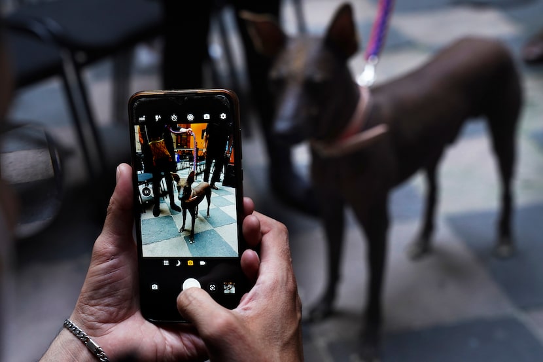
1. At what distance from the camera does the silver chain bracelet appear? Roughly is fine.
0.66 meters
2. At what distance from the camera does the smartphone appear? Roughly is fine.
0.62 meters
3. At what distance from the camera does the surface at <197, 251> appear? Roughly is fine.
0.65 meters
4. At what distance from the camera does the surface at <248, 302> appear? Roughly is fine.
0.65 meters
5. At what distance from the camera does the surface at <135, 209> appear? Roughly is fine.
0.65 meters
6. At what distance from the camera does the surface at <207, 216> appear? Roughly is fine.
0.64 meters
